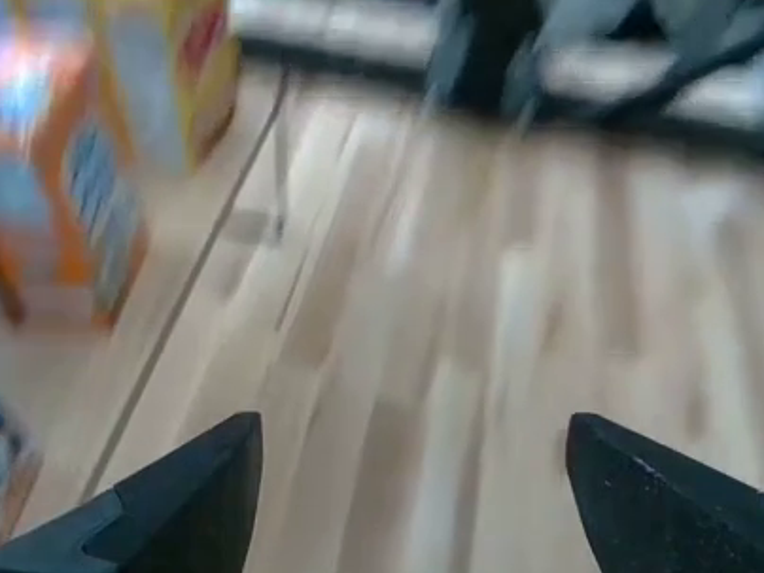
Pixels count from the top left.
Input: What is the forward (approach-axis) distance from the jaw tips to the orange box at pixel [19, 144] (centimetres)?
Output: About 13.7 centimetres
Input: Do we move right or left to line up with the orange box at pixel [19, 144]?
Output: Left
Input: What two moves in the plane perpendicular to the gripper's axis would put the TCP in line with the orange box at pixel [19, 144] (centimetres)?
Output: Left: 13.8 centimetres / up: 4.5 centimetres
